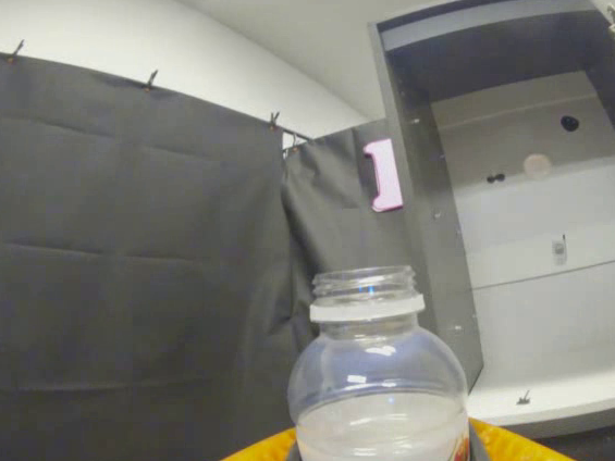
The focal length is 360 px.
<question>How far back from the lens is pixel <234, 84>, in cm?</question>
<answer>Around 187.8 cm.</answer>
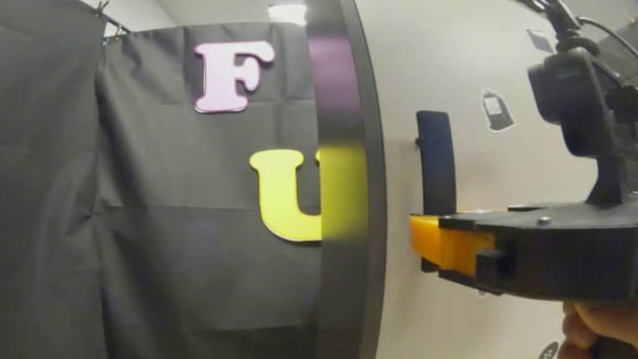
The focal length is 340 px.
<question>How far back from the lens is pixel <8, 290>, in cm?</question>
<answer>Around 55.7 cm.</answer>
